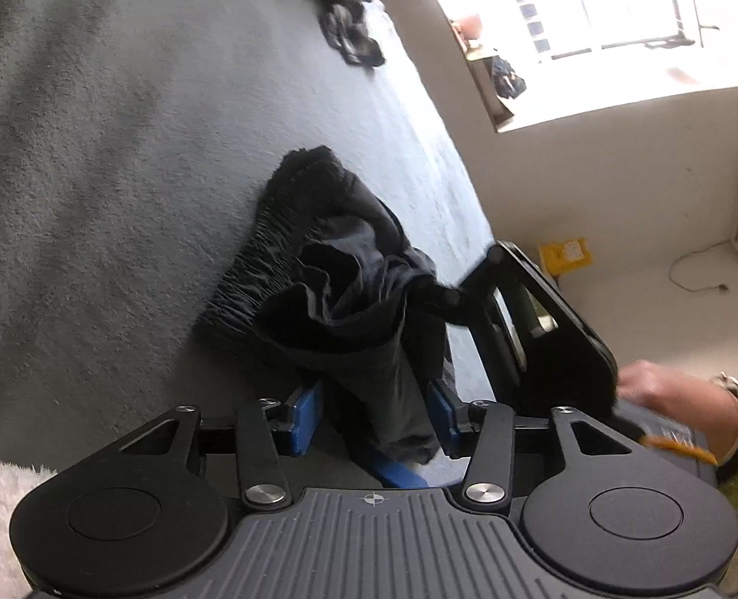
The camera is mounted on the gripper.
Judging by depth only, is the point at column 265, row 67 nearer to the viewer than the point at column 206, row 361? No.
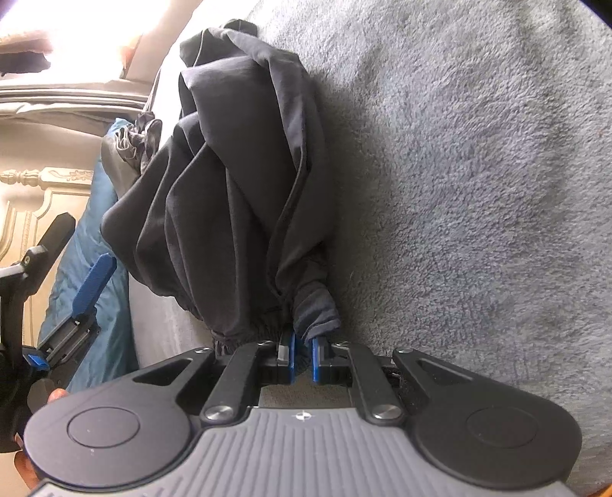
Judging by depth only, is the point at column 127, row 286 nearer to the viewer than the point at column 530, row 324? No.
